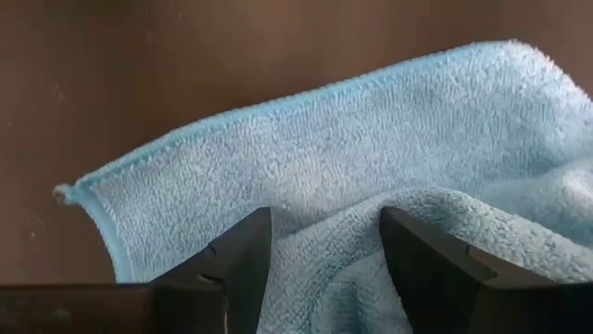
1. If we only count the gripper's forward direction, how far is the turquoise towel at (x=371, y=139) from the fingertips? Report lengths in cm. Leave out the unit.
1.2
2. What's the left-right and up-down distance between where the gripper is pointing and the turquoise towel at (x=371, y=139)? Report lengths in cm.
1.6 to the right and 2.7 up
